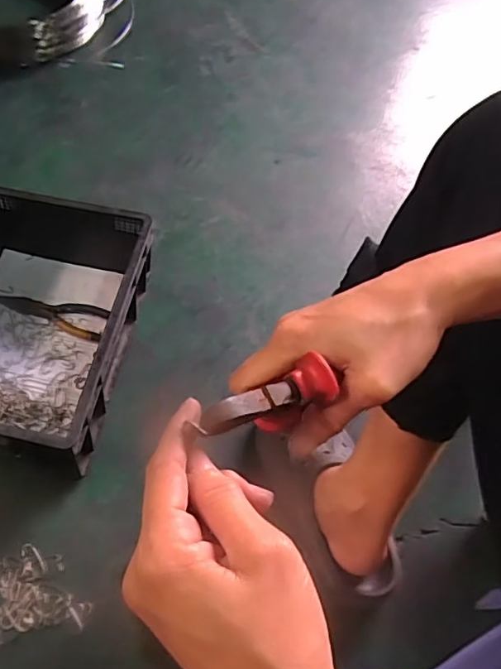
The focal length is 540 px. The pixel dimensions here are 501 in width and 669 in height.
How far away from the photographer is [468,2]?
53.81 inches

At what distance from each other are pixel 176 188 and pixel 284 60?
1.384 ft

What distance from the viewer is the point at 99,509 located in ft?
1.933

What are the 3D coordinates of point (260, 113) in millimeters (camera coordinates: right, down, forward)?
(4, -396, 1032)

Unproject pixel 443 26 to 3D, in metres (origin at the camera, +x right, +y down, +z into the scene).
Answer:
(0.394, -0.658, 1.321)

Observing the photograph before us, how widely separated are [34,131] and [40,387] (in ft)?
1.784

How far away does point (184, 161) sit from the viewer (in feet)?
3.087

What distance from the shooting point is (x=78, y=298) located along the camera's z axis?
0.765 meters

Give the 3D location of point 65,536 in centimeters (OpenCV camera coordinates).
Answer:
(-20.9, 22.7, 56.4)

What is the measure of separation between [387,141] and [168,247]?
1.465 ft

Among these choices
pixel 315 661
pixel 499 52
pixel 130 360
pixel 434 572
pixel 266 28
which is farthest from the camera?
pixel 499 52

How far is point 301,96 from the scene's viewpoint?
1065 mm

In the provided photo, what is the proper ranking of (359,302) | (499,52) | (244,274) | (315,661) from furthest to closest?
(499,52) > (244,274) > (359,302) > (315,661)

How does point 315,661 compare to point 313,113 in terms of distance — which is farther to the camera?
point 313,113

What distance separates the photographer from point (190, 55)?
1.124m

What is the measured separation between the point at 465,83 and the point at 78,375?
48.09 inches

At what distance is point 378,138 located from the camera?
1024 mm

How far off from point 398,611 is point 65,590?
1.157ft

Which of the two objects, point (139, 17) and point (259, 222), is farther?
point (139, 17)

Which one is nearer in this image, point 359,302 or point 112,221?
point 359,302

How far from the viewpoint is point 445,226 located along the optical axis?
461mm

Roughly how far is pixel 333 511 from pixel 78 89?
2.911 feet

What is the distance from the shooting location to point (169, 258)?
0.808 meters
